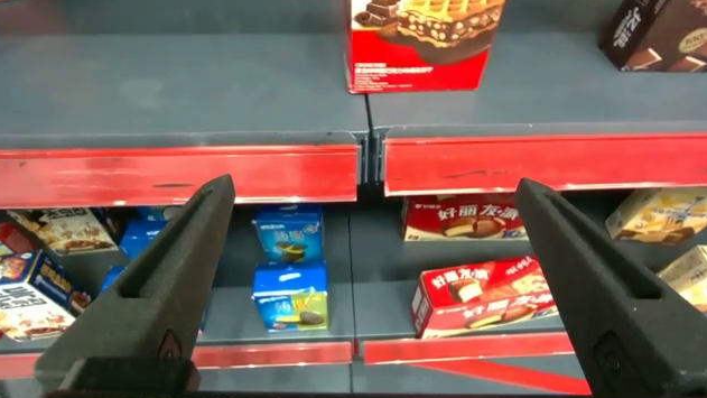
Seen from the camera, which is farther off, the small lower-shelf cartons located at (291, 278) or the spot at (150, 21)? The small lower-shelf cartons located at (291, 278)
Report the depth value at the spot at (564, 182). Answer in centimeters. 27 centimeters
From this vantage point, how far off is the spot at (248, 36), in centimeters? 33 centimeters
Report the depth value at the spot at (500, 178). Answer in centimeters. 27 centimeters
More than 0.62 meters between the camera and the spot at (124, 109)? No
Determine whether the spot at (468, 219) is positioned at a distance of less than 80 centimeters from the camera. Yes
